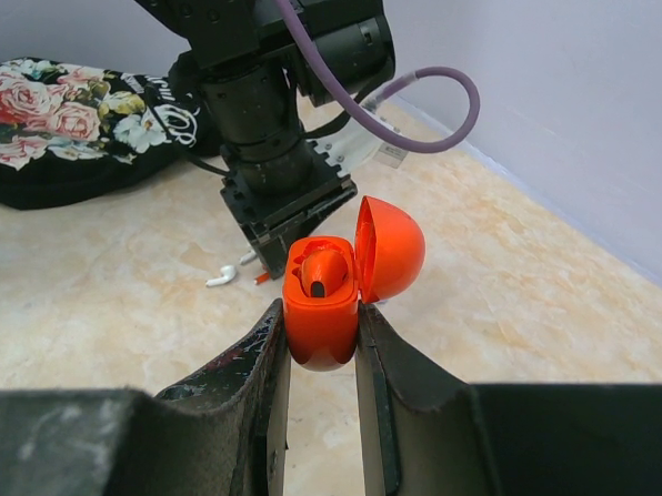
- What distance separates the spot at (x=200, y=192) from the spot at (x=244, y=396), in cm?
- Roughly 45.8 cm.
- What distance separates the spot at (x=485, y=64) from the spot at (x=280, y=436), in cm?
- Roughly 66.4 cm.
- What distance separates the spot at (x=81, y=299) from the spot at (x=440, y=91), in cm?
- Roughly 60.8 cm.
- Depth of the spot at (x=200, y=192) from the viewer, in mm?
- Roughly 501 mm.
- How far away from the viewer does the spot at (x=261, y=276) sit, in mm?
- Roughly 425 mm.
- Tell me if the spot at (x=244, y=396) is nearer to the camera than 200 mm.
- Yes.
